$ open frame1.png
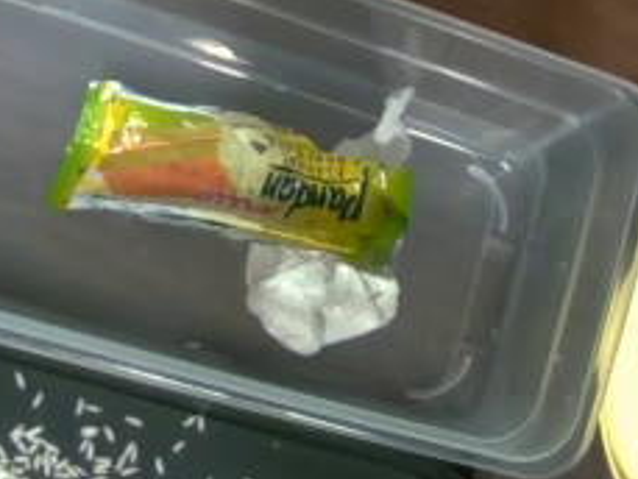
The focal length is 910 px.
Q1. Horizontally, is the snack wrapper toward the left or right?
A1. Left

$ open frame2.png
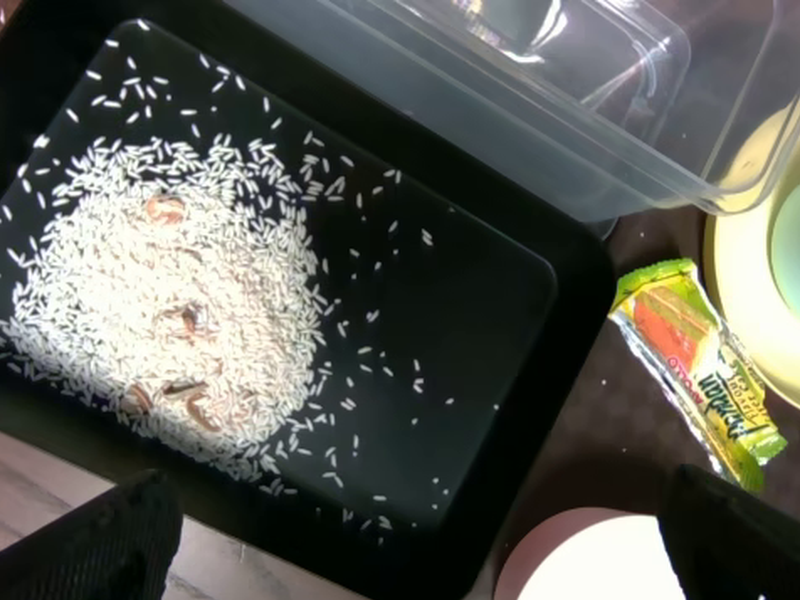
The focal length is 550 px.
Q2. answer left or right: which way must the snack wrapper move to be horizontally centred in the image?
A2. Left

